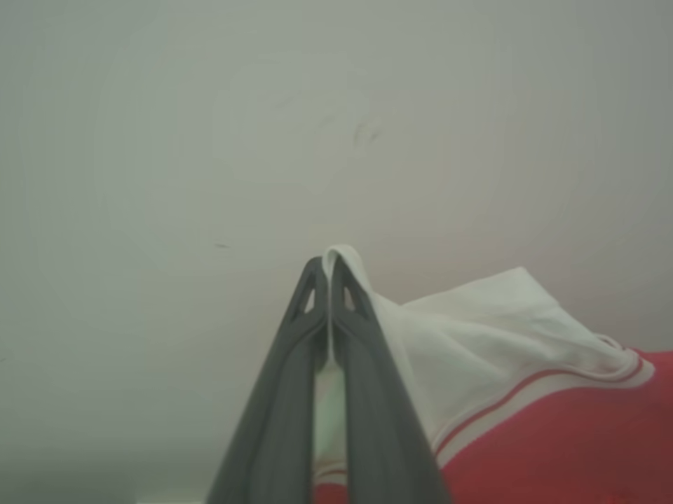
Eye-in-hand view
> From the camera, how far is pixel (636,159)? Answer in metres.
Maybe 0.263 metres.
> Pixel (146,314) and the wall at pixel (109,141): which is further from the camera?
Pixel (146,314).
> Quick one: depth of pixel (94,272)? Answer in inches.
12.0 inches.
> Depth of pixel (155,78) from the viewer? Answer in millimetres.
Approximately 237 millimetres.
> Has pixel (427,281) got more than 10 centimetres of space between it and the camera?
Yes
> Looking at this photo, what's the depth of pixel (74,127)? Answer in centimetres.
The depth is 25.1 centimetres.
